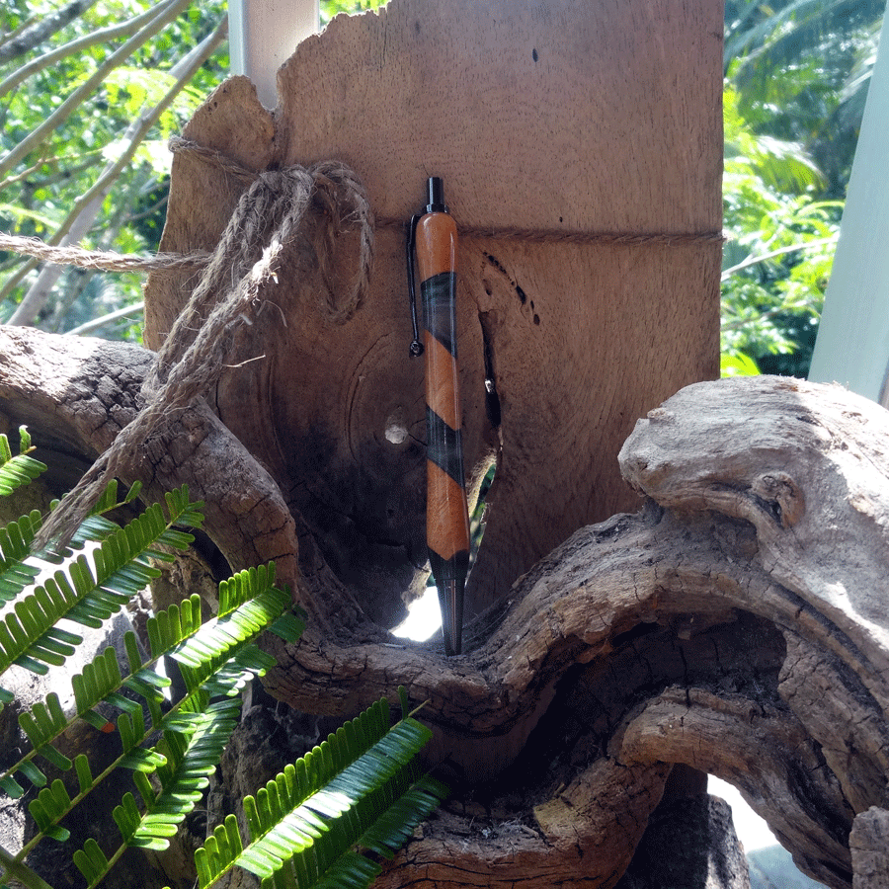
length of the ballpoint pen at (443, 405) (millimetres)	140
length (the pen clip) (millimetres)	42
the fern leaf at (185, 773) real width (millimetres)	14
depth to the pen clip (millimetres)	353
